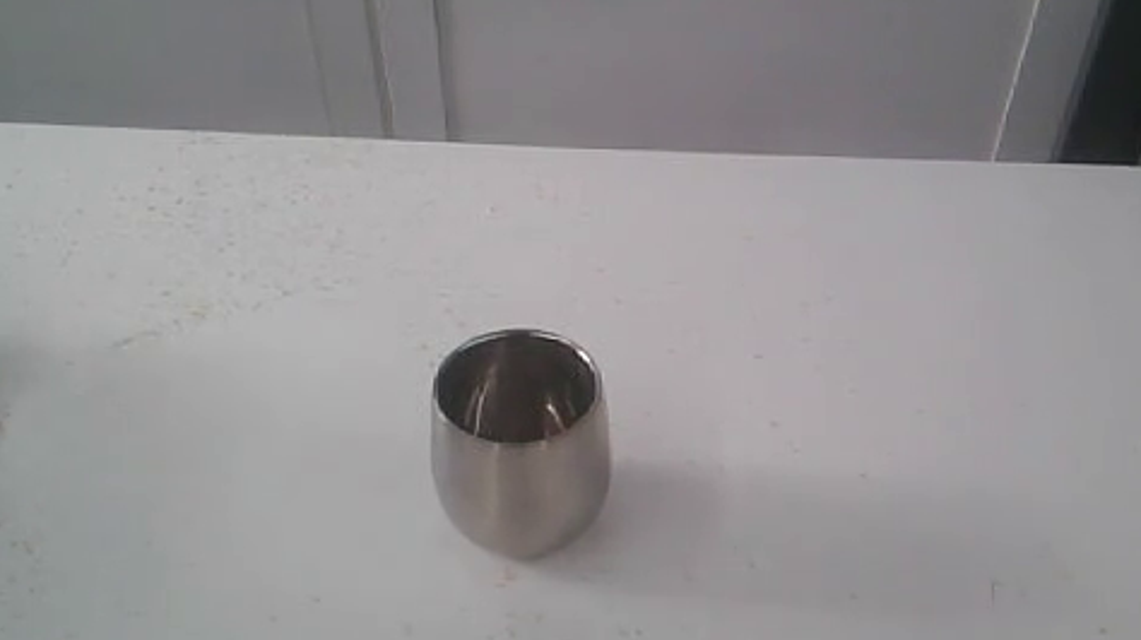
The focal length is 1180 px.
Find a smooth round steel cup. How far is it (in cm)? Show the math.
Position in the image: (506, 410)
Opposite edges: (521, 330), (521, 556)
Apparent span = 556 - 330 = 226 px
True span ≈ 9.3 cm
Depth = focal length * true span / apparent span = 1180 * 9.3 / 226 = 48.6 cm
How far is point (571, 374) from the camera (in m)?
0.481
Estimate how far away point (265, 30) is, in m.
1.109
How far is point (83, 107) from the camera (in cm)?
118.9
